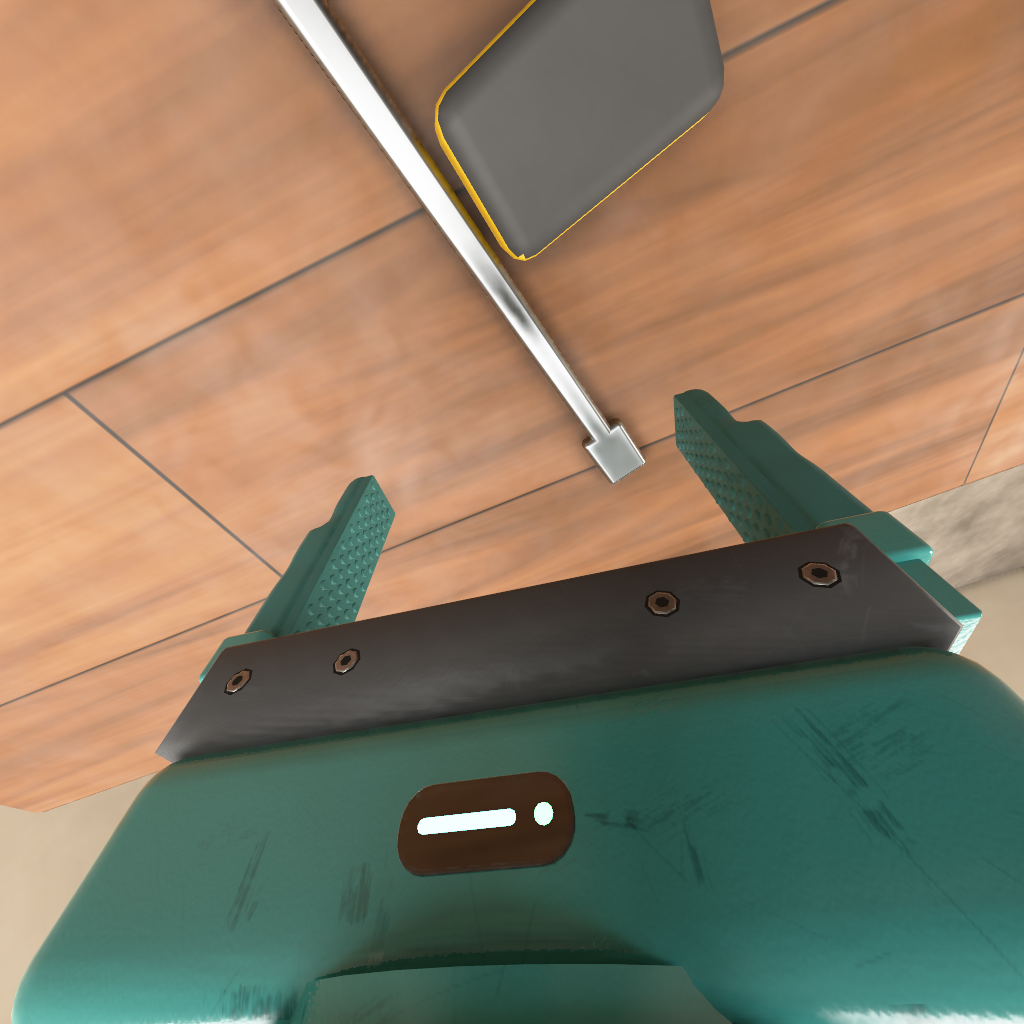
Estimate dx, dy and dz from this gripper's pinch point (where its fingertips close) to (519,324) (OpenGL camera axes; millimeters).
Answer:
(0, 60, -21)

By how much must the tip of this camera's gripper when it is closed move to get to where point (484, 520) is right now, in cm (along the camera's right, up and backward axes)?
(-2.0, -2.5, -9.4)

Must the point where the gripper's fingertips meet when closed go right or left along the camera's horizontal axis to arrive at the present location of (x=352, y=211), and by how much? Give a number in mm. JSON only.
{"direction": "left", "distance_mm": 61}

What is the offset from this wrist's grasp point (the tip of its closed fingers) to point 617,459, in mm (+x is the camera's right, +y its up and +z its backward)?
(54, 9, -71)

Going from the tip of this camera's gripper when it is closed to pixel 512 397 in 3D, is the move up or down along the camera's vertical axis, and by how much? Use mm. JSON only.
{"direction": "up", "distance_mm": 37}

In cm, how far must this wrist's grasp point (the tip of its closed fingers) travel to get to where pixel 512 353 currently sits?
6.4

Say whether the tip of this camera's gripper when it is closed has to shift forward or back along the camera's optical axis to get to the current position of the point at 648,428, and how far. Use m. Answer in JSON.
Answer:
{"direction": "forward", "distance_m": 0.071}

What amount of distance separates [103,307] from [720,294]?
0.829 feet

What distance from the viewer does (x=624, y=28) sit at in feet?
0.358

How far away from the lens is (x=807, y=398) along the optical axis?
22.5 centimetres

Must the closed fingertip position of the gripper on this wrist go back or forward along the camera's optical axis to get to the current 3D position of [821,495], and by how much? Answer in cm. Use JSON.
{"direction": "back", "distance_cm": 6.9}

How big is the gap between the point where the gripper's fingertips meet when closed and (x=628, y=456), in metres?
0.094

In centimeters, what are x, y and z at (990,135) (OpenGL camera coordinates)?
(19.0, 15.0, -16.1)

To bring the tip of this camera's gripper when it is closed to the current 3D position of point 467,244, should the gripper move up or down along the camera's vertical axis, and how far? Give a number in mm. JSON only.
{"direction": "up", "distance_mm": 81}

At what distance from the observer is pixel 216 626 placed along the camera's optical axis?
0.269 m

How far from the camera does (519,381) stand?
196 mm

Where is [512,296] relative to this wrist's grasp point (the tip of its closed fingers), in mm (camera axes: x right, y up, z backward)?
(-3, 68, -14)

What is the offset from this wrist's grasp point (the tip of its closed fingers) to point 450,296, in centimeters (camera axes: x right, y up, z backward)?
(-2.9, 7.0, -1.8)

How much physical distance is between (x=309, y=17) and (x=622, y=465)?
0.649ft
